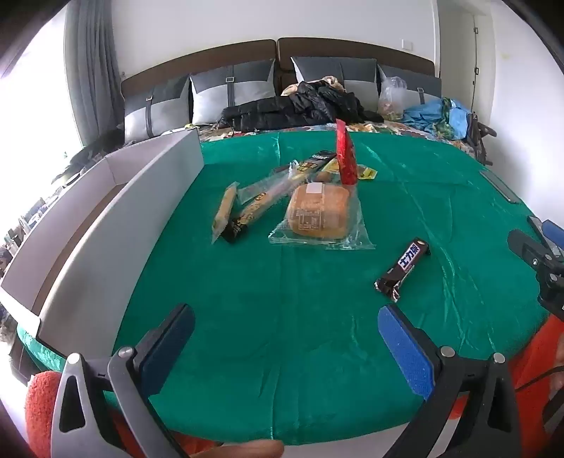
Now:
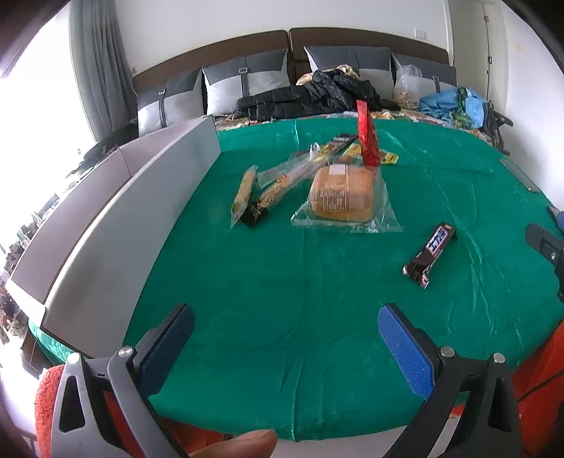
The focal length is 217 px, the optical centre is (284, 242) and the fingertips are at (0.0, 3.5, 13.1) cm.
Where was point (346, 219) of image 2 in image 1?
[321, 237]
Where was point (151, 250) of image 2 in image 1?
[136, 265]
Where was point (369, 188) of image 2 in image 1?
[344, 207]
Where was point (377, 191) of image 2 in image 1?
[352, 209]
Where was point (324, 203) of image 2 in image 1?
[299, 222]
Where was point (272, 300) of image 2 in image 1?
[250, 313]
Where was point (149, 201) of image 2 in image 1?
[136, 216]
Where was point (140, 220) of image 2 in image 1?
[127, 234]
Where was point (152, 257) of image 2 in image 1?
[137, 271]
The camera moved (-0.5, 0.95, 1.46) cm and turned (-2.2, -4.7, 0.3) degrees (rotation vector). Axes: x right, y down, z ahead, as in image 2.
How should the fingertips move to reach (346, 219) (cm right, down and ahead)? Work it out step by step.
Same point in image 1: (321, 237)
Lens distortion: small
Corrected for the turn = (321, 237) rotated by (2.2, 4.7, -0.3) degrees = (340, 228)
Shift in y = 228 - 219 = 9 px, too small to triangulate
Depth by eye ≈ 22.8 cm
Right of the camera ≈ 6.8 cm
Down from the camera ≈ -2.5 cm
From the fingertips = (right, down, depth) - fingertips = (6.8, -2.5, 22.8) - (0.0, 3.5, 13.1) = (6.8, -6.0, 9.7) cm
Between the fingers? no
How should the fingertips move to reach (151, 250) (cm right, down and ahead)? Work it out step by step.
Same point in image 1: (136, 265)
Lens distortion: too large to triangulate
Depth by eye ≈ 24.2 cm
Right of the camera ≈ -17.0 cm
Down from the camera ≈ 1.1 cm
From the fingertips = (right, down, depth) - fingertips = (-17.0, 1.1, 24.2) - (0.0, 3.5, 13.1) = (-17.0, -2.4, 11.1) cm
Between the fingers? no
